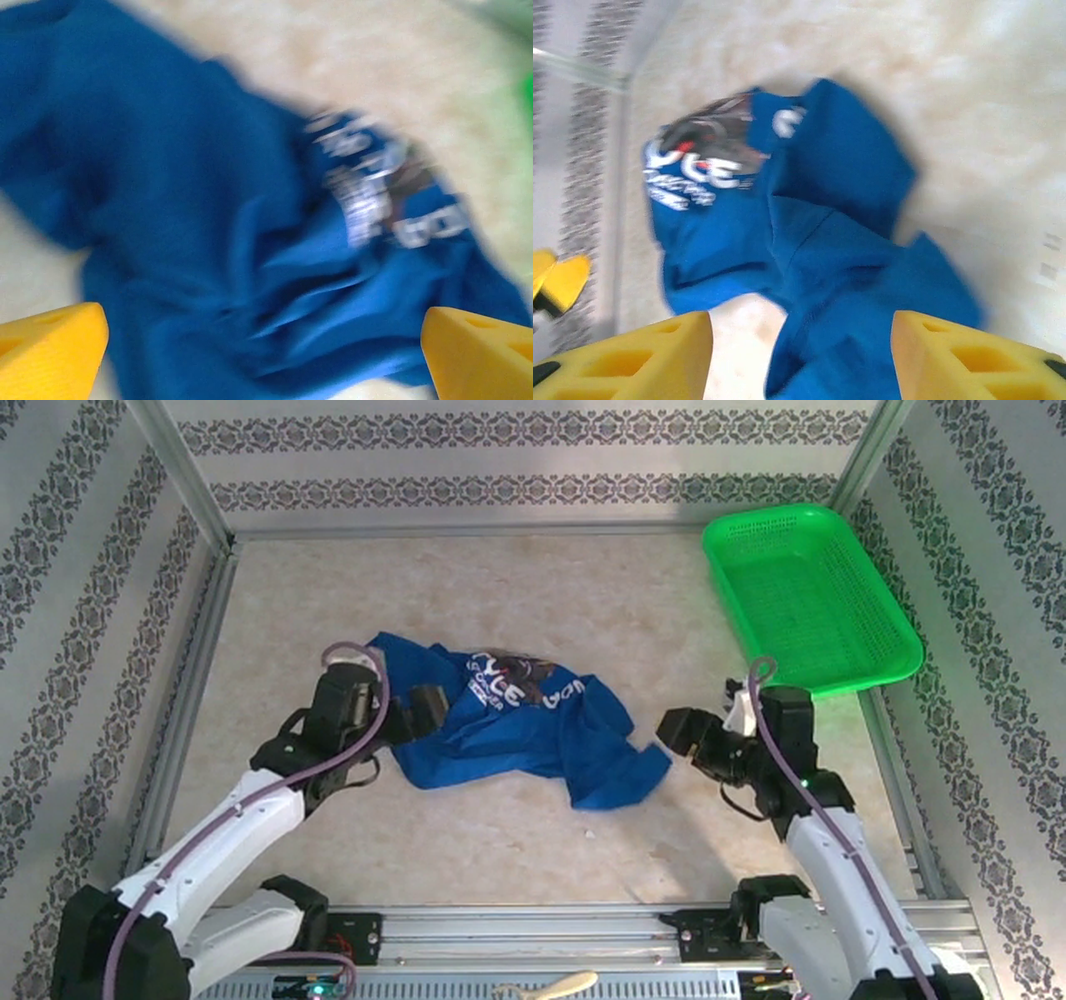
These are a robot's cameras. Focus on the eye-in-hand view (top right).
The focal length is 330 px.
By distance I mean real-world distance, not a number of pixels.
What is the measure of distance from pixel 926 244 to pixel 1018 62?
10.8 centimetres

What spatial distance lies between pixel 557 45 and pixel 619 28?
16.6 centimetres

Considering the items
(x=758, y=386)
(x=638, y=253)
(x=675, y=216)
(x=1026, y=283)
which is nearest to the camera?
(x=1026, y=283)

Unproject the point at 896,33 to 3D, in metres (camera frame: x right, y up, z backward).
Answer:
(0.068, 0.120, -0.230)

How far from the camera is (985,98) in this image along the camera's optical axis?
0.182 metres

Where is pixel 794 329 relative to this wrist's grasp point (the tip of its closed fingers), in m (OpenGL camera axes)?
(-0.004, -0.043, -0.111)

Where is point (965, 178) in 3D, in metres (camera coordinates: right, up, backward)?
(0.095, 0.015, -0.186)

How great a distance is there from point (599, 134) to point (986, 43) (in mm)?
878

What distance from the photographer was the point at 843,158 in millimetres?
236

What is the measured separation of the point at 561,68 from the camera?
77.1cm

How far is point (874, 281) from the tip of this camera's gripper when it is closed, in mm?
98

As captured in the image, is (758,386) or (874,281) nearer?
(874,281)

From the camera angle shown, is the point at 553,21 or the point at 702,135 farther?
the point at 553,21

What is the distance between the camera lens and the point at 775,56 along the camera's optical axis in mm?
338

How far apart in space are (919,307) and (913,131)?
112 mm

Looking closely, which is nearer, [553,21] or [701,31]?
[701,31]

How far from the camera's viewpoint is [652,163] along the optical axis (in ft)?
1.085

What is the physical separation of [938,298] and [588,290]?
0.807m

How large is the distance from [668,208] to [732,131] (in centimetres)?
11.2

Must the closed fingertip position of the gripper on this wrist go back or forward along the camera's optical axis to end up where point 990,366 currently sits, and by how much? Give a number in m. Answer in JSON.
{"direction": "back", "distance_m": 0.023}

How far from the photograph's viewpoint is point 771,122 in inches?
10.92

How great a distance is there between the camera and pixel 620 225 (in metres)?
0.802

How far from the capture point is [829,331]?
186 millimetres

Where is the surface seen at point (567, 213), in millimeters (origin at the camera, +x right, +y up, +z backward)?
(-530, -23, -740)

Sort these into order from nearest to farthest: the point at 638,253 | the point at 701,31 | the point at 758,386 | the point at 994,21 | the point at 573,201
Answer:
the point at 994,21
the point at 758,386
the point at 701,31
the point at 638,253
the point at 573,201

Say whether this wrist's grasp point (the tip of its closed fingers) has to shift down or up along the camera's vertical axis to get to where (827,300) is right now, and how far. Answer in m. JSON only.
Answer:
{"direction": "down", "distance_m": 0.021}

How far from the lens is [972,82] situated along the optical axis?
0.617 ft
